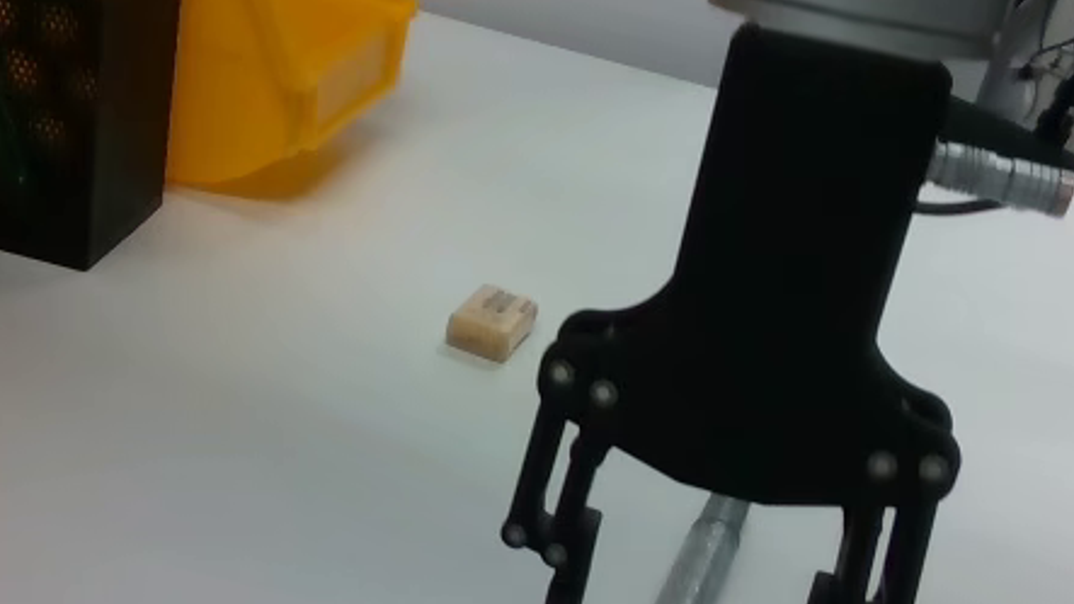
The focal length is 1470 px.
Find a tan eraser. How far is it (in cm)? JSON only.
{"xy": [490, 323], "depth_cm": 49.6}
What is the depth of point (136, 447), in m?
0.42
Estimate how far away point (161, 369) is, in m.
0.46
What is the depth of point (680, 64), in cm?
89.4
